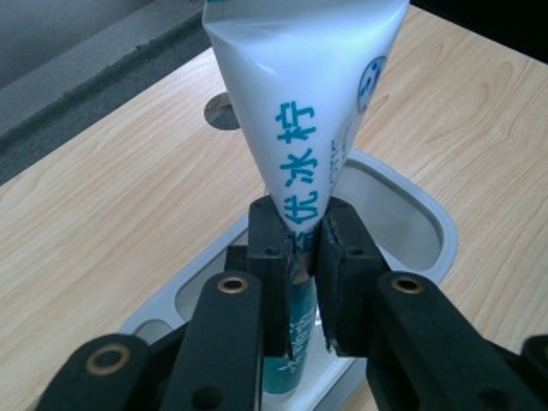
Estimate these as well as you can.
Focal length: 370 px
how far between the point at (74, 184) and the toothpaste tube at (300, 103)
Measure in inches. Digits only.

11.7

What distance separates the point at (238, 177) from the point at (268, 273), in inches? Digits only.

9.3

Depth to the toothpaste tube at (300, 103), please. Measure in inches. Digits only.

2.8

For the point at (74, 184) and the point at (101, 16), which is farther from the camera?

point at (101, 16)

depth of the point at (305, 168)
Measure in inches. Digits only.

3.2

